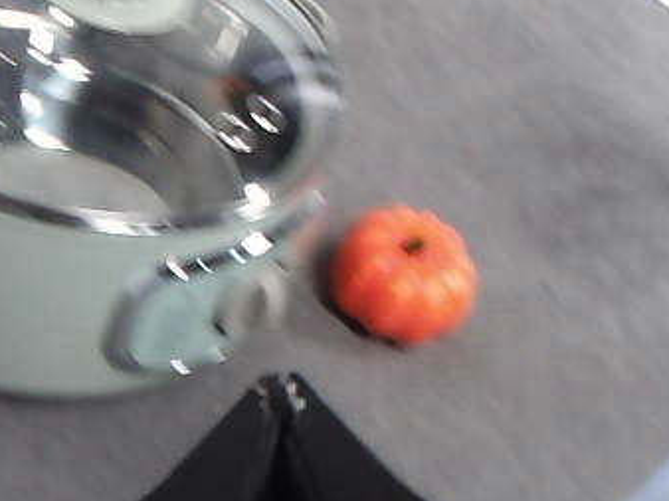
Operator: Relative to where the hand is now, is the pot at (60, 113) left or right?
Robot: left
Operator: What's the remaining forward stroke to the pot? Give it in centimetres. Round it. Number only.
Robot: 38
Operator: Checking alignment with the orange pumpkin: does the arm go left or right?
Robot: right
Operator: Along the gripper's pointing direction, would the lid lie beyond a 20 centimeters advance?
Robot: Yep
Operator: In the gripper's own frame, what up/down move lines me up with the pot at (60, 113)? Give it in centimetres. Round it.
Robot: 5 down
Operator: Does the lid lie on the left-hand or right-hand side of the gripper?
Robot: left
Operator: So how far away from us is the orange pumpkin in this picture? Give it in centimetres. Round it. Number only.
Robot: 49
